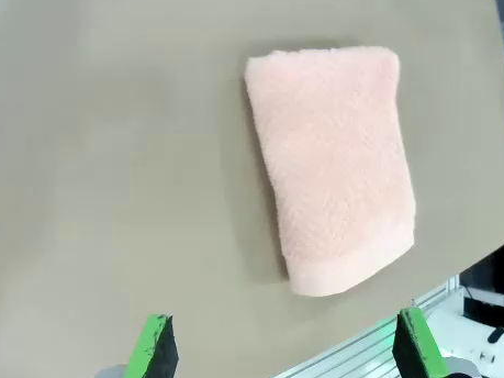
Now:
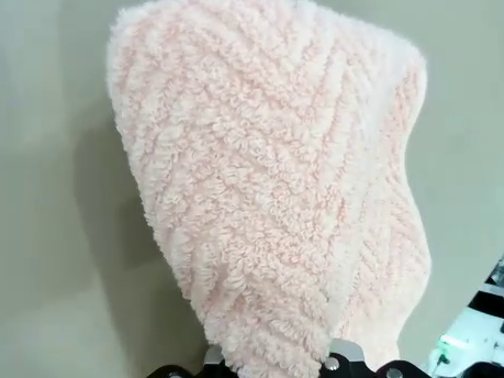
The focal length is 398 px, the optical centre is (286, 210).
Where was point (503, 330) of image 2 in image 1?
[491, 339]
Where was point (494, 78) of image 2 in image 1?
[438, 61]
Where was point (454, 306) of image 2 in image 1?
[381, 296]
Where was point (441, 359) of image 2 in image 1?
hidden
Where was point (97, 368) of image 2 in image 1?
out of view
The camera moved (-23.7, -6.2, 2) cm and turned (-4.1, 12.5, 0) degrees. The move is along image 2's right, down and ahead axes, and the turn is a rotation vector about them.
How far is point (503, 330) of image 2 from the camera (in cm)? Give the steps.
Match in image 1: (491, 339)
Lens distortion: too large to triangulate
Depth ≈ 78.5 cm
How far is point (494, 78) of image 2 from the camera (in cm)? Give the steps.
Match in image 1: (438, 61)
Lens distortion: too large to triangulate
Depth ≈ 59.1 cm
